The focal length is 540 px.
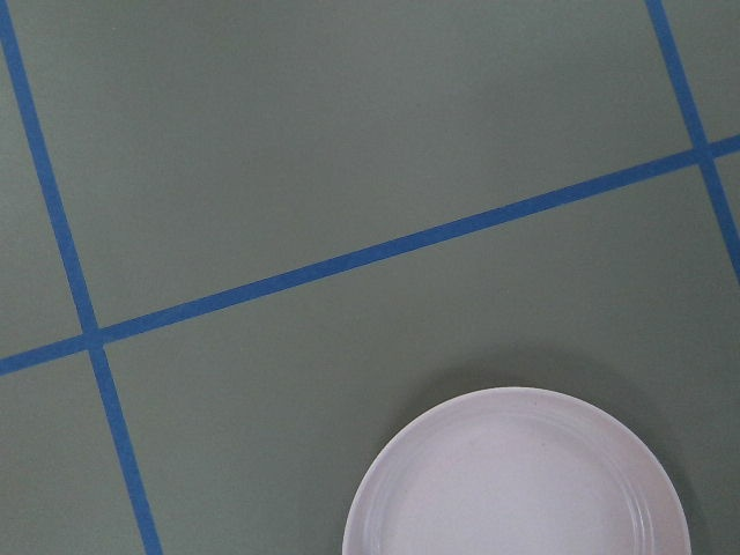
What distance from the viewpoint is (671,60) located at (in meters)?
0.343

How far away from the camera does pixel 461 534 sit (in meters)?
0.329

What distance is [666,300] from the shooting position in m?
0.338

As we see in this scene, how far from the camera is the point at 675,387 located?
13.24 inches

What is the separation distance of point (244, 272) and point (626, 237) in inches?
9.57

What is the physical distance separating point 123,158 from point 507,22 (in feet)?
0.860

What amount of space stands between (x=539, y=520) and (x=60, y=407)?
0.308 m

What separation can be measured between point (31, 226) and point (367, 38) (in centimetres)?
24.7

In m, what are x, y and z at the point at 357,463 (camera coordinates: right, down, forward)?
(-0.008, 0.115, 0.337)

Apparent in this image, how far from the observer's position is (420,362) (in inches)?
13.33

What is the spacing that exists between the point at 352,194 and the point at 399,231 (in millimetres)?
38

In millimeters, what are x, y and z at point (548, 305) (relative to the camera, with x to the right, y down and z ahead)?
(113, 16, 339)

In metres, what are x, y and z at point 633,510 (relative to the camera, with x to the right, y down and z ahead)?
(0.160, 0.140, 0.325)

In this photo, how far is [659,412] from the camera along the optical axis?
0.336 metres

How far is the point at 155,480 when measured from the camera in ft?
1.110

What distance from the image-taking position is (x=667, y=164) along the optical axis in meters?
0.341

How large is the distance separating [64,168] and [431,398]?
0.278 m

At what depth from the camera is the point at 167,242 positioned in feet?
1.126
